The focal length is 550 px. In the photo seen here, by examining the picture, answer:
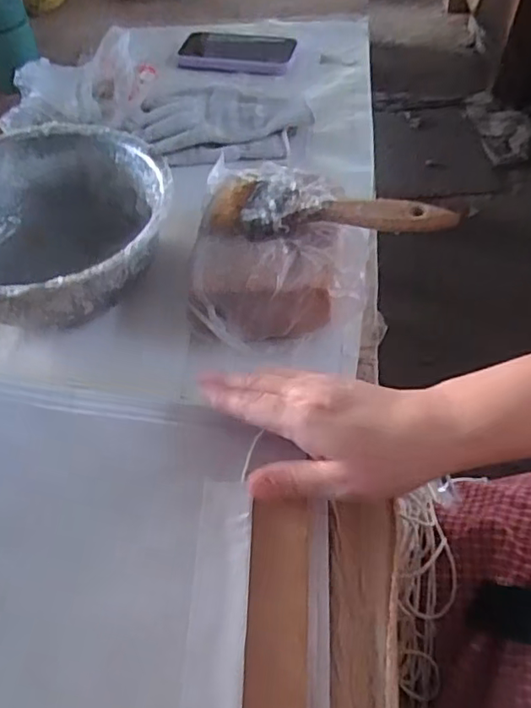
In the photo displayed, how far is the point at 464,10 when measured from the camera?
7.285ft

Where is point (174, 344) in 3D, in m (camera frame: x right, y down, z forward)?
(-0.076, -0.006, 0.445)

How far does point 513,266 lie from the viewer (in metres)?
1.581

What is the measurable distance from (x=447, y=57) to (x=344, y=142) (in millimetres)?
1975

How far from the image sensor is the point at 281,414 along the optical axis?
0.320 meters

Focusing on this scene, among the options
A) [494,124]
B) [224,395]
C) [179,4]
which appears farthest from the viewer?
[494,124]

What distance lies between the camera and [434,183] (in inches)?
71.20

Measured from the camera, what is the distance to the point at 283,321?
426mm

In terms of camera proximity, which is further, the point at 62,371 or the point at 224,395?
the point at 62,371

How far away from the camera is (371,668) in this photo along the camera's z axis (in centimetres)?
29.2

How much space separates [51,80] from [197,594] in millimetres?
600

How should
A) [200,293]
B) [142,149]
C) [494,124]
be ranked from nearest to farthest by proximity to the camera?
[200,293] → [142,149] → [494,124]

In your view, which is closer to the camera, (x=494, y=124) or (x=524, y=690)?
(x=524, y=690)

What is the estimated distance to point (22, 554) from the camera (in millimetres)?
283

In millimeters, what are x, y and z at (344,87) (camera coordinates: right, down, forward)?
(86, -310, 723)

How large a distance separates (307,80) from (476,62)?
6.497 ft

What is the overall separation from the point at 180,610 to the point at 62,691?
0.072 metres

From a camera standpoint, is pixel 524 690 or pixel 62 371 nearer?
pixel 524 690

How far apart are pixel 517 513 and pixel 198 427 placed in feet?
0.758

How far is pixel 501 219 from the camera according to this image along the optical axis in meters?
1.562

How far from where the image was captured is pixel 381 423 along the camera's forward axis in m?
0.306

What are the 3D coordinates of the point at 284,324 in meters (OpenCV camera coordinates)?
(0.011, -0.019, 0.429)

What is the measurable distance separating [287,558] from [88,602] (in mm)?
116
